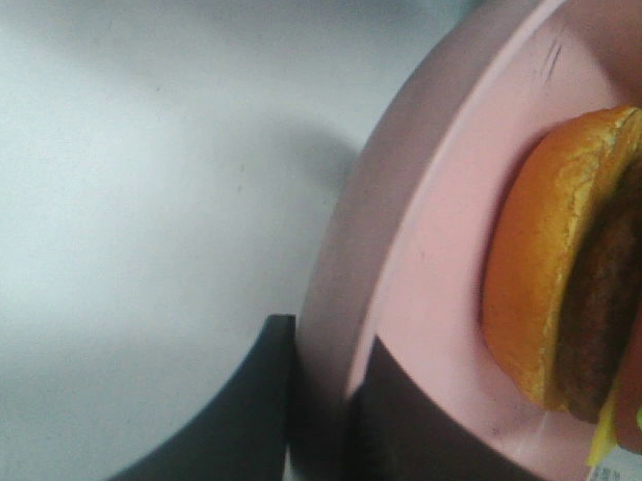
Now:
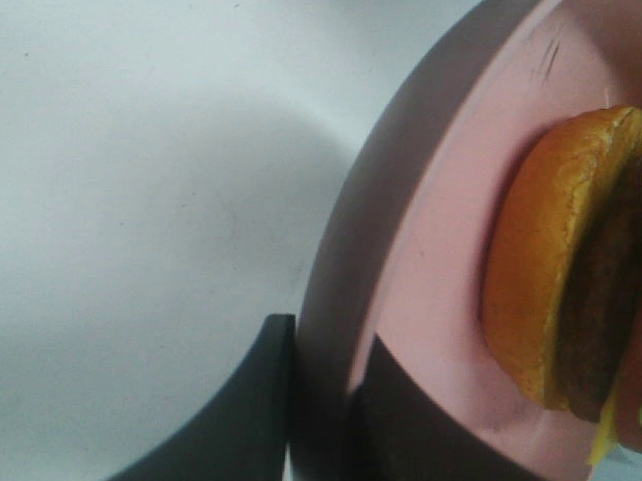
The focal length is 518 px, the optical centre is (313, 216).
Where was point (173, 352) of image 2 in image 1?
out of view
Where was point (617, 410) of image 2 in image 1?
moved
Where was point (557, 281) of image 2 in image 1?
moved
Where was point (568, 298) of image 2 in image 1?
moved
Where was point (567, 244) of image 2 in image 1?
moved
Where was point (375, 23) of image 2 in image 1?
[251, 130]
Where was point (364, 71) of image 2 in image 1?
[240, 193]
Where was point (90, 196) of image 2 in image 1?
out of view
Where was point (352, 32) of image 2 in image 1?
[213, 147]
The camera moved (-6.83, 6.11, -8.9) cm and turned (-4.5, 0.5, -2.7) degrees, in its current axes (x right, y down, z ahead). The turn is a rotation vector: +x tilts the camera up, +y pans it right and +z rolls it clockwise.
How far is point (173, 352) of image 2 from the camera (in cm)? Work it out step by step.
In image 1: out of view, so can't triangulate
Depth ≈ 27.2 cm
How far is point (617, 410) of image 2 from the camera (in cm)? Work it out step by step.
In image 1: it moved, so can't triangulate
Depth ≈ 14.2 cm
